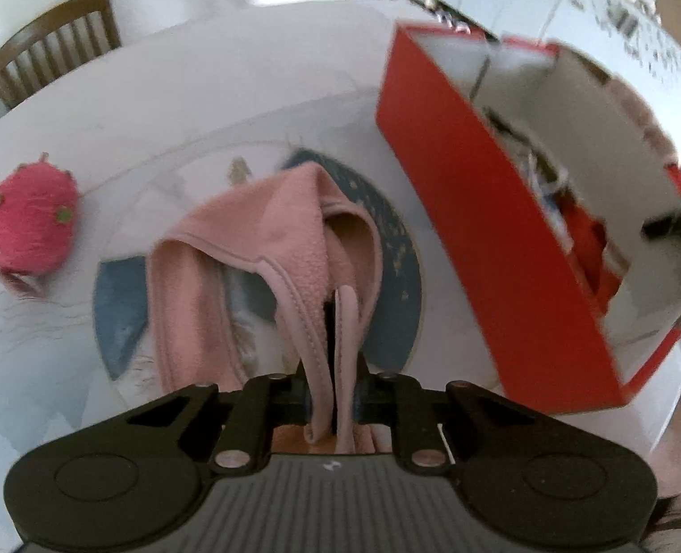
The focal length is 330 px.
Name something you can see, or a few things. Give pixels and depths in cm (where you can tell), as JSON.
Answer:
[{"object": "table", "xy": [201, 95], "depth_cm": 29.6}, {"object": "plush toy", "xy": [31, 220]}, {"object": "garment", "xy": [263, 251]}, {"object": "box", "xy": [491, 251], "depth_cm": 18.8}]

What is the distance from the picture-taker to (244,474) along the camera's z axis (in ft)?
0.175

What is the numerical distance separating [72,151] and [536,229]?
419 mm

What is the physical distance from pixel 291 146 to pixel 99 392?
25.2 cm

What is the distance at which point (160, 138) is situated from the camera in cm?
26.9

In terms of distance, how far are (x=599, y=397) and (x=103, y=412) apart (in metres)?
0.299

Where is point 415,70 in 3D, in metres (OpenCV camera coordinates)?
(0.053, -0.142, 0.196)

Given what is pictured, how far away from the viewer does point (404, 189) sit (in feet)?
0.877

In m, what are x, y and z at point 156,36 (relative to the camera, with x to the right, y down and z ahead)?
(-0.274, -0.365, 0.349)

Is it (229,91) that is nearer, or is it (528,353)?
(528,353)

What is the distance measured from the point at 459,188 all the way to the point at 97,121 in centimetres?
37.9

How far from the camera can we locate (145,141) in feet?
0.875

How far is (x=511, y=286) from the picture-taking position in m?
0.176

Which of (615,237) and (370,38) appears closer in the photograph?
(615,237)

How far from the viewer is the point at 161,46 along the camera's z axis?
0.337 metres

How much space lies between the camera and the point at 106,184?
24.5 centimetres

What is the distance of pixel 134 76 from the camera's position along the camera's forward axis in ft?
1.010

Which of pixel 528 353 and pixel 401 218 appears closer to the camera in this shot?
pixel 528 353
